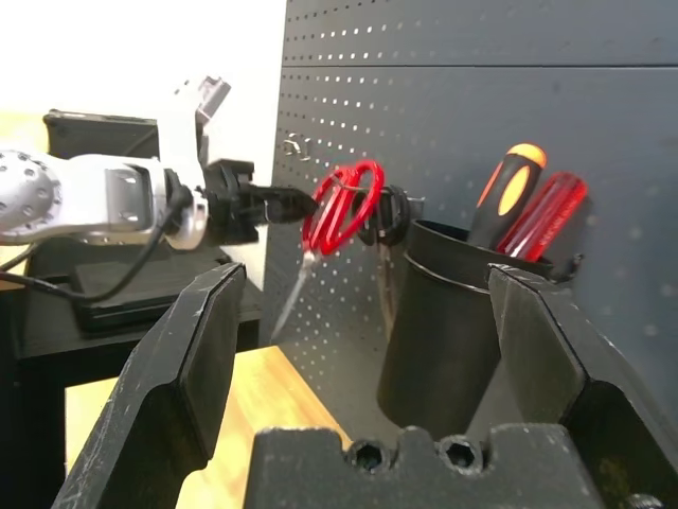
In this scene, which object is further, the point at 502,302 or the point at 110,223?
the point at 110,223

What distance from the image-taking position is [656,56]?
22.5 centimetres

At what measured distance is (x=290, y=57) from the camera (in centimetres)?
57.1

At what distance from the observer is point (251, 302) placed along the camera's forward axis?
1.035 meters

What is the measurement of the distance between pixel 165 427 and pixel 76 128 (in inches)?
59.23

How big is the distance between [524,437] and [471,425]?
318 millimetres

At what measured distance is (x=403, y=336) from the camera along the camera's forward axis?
9.79 inches

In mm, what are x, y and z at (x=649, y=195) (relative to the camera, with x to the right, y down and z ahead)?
(172, -31, 230)

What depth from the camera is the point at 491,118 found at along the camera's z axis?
1.026 ft

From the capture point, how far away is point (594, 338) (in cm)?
8.5

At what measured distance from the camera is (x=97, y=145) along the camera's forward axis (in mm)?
1340

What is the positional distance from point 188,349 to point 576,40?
29.1 centimetres

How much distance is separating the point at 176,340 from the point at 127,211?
214 millimetres

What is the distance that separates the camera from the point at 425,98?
36.8 centimetres

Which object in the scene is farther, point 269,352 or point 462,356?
point 269,352

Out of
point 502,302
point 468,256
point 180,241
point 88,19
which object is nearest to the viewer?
point 502,302

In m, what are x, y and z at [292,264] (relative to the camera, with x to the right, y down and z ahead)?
(-0.063, 0.017, 0.606)

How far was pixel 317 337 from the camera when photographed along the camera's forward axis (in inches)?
21.91

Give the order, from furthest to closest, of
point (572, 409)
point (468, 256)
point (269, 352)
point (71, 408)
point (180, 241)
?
point (269, 352) > point (71, 408) > point (180, 241) > point (468, 256) > point (572, 409)

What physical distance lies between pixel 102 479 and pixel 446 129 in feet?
1.126

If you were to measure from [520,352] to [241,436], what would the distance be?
45.4 centimetres

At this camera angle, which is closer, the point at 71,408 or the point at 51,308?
the point at 71,408

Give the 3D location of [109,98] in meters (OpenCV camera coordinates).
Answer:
(-0.726, -0.493, 1.330)
